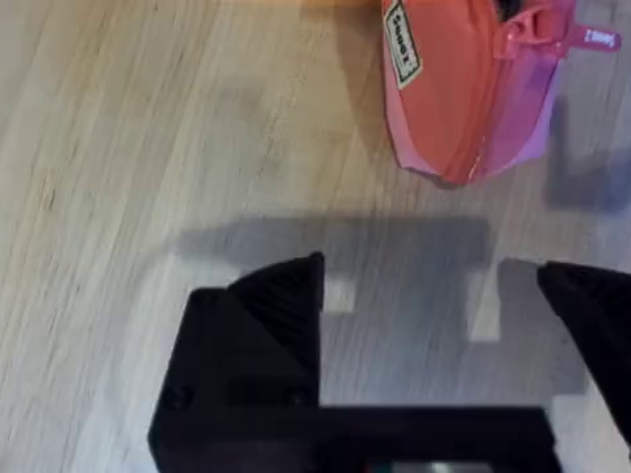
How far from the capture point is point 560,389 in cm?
24.5

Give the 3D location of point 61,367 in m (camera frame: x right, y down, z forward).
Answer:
(-0.135, 0.069, 0.256)

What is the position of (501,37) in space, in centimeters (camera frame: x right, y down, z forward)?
(6.5, -6.9, 16.5)

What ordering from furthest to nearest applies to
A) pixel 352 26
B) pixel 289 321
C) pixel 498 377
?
1. pixel 352 26
2. pixel 498 377
3. pixel 289 321

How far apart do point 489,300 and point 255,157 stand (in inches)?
5.79

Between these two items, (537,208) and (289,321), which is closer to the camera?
(289,321)

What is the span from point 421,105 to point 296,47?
3.47 inches

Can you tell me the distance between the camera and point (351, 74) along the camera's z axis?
265 millimetres

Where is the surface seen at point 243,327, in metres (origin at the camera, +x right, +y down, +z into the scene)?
(-0.022, 0.028, 0.146)

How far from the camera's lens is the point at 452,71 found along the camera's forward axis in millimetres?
190

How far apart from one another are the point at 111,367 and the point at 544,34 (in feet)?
0.820

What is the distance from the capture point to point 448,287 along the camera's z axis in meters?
0.252

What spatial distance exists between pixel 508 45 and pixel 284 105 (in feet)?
0.428

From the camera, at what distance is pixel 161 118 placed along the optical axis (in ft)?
0.875

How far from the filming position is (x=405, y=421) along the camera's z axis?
0.336 feet

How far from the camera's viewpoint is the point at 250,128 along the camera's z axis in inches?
10.41

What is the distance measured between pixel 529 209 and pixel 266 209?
5.56 inches

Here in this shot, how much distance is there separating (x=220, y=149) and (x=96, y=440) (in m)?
0.167

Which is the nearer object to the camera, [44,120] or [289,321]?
[289,321]

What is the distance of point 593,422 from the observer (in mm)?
243

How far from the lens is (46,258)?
0.262m

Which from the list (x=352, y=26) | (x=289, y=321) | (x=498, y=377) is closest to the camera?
(x=289, y=321)
